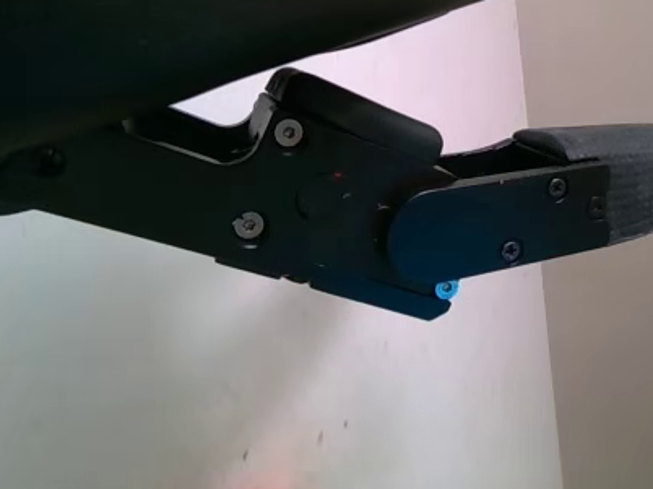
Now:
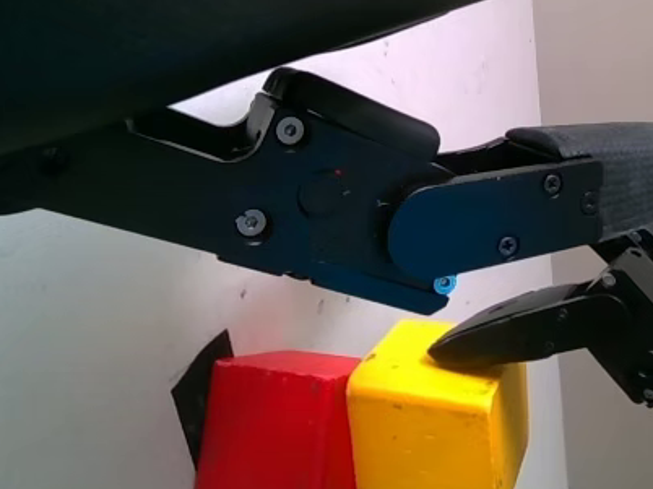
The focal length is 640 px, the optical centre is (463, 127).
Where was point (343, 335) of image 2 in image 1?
[343, 462]
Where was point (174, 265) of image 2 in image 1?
[179, 446]
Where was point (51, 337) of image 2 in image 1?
out of view
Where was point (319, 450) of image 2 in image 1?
out of view
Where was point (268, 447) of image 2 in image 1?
out of view
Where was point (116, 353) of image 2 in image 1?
out of view
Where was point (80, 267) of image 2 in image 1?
[90, 477]
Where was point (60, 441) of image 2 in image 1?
out of view
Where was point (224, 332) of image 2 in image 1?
out of view
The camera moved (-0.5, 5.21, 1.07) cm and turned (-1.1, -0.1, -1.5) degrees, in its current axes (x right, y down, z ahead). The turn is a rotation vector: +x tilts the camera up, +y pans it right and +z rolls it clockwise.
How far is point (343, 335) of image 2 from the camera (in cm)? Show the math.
Match in image 1: (343, 462)
Lens distortion: small
Corrected for the turn = (343, 462) rotated by (1.1, 0.1, 1.5) degrees = (337, 443)
Shift in y = 443 − 335 = 108 px
Pixels from centre = 443 − 127 = 316 px
Depth = (focal length × move down − pixels from centre × move ahead) ÷ shift = (640 × 5.21 − 316 × 1.07) ÷ 108 = (3334.4 − 338.12) ÷ 108 = 2996.28 ÷ 108 = 27.7 cm
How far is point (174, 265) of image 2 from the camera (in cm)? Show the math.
Match in image 1: (179, 446)
Lens distortion: small
Corrected for the turn = (179, 446) rotated by (1.1, 0.1, 1.5) degrees = (175, 423)
Shift in y = 423 − 265 = 158 px
Pixels from centre = 423 − 127 = 296 px
Depth = (focal length × move down − pixels from centre × move ahead) ÷ shift = (640 × 5.21 − 296 × 1.07) ÷ 158 = (3334.4 − 316.72) ÷ 158 = 3017.68 ÷ 158 = 19.1 cm
